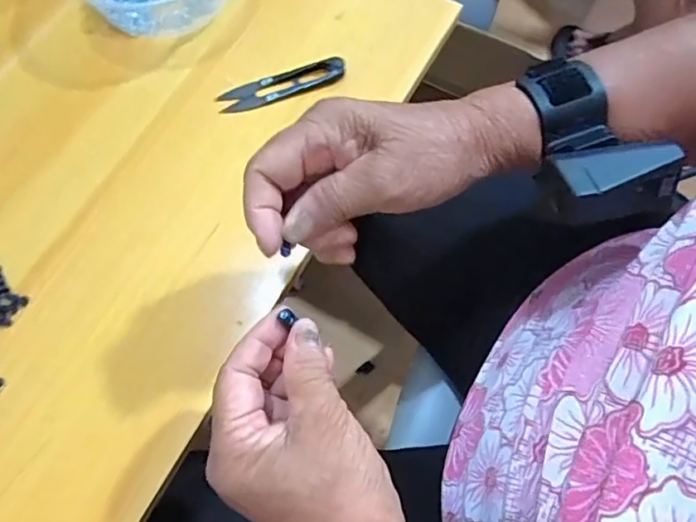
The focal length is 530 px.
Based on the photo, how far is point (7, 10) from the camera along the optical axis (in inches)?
17.56

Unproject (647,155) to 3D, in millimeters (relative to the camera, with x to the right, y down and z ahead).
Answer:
(144, -51, 255)

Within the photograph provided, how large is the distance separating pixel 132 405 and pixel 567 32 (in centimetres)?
107.6

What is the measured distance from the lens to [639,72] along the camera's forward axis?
0.27 metres

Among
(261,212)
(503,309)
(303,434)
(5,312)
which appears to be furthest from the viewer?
(503,309)

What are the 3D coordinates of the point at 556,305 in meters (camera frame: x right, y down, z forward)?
(0.124, 0.026, 0.317)

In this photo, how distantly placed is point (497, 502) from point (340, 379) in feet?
1.89

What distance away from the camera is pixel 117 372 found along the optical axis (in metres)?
0.35

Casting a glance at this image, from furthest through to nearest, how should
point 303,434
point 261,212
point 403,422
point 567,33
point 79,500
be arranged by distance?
point 567,33 > point 403,422 > point 79,500 > point 261,212 > point 303,434

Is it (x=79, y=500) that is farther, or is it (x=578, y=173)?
(x=79, y=500)

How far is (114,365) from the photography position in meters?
0.35

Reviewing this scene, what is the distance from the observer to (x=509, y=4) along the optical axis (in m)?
1.07

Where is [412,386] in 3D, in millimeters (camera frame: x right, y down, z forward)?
(59, 115, 485)

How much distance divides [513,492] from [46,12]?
500mm

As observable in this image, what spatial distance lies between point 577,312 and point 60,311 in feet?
1.08

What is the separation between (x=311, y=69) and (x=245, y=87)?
5.5cm

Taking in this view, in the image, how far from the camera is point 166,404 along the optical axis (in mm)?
341

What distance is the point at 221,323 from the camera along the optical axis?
35.9cm

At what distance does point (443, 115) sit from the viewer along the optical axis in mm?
261

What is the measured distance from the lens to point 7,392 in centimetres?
34.5

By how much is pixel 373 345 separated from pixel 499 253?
457 millimetres

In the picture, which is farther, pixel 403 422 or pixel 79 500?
pixel 403 422

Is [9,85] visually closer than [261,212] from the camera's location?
No
